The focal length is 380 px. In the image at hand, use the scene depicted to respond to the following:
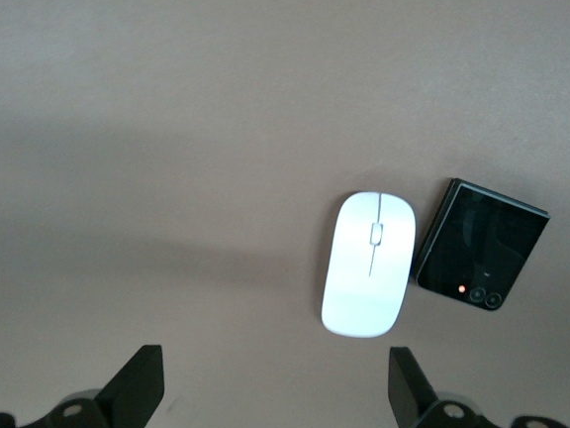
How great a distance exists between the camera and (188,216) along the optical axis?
0.931 feet

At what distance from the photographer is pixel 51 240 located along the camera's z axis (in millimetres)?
291

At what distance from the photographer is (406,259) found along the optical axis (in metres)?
0.263

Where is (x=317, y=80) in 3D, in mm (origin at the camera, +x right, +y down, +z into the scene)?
(22, -90, 260)

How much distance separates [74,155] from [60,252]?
7.5cm

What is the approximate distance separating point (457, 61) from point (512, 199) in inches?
4.04

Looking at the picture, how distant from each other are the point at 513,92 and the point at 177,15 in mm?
231

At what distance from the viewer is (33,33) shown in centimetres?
25.9

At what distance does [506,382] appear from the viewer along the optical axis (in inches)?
12.08

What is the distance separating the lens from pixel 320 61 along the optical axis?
0.845ft

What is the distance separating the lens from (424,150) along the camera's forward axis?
0.880 feet

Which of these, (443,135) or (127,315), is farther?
(127,315)

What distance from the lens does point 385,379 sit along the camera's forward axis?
0.310m

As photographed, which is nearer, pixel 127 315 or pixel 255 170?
pixel 255 170

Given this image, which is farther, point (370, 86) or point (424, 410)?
point (370, 86)

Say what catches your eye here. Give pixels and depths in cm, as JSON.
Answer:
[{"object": "mouse", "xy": [369, 263], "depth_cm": 26.4}]

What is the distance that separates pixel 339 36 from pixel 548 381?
1.052 feet

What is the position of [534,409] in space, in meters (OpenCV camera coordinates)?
(0.213, 0.167, 0.312)
